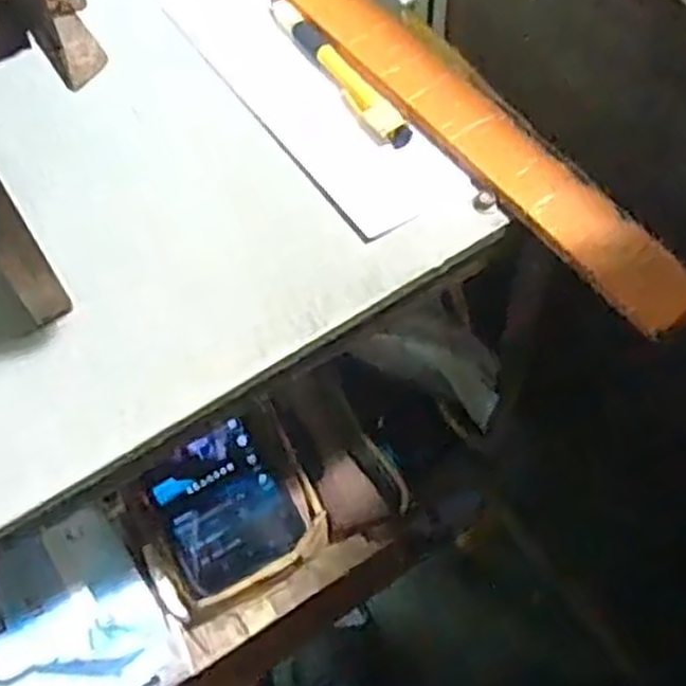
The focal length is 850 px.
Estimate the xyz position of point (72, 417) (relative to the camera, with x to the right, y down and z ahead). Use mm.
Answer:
(-111, 30, 350)

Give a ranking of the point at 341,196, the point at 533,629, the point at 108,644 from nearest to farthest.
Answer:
the point at 341,196 < the point at 108,644 < the point at 533,629

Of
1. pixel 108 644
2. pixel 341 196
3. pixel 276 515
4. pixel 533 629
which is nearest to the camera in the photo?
pixel 341 196

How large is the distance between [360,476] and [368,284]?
0.222 meters

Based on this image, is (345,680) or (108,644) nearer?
(108,644)

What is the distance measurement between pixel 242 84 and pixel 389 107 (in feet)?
0.267

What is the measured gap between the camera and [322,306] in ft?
1.195

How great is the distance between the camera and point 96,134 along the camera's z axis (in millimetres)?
420

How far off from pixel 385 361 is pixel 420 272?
0.208 m

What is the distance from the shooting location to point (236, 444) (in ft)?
1.789

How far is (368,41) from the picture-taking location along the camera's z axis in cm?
42.4

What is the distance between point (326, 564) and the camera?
555 mm

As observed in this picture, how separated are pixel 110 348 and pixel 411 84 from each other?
19.0 centimetres

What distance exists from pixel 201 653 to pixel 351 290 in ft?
0.966

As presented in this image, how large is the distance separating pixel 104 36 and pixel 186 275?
16.9 cm

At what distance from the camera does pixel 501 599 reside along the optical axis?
2.009 ft

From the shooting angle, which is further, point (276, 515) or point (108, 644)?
point (276, 515)

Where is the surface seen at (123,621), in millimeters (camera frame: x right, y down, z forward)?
(-126, 159, 495)

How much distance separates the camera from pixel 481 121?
1.295 ft

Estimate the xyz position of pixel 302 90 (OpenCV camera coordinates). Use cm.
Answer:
(-2.1, -12.8, 42.3)

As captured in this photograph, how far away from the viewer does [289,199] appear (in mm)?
392

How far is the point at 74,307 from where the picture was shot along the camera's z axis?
37.3 centimetres

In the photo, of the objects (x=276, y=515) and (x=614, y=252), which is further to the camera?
(x=276, y=515)
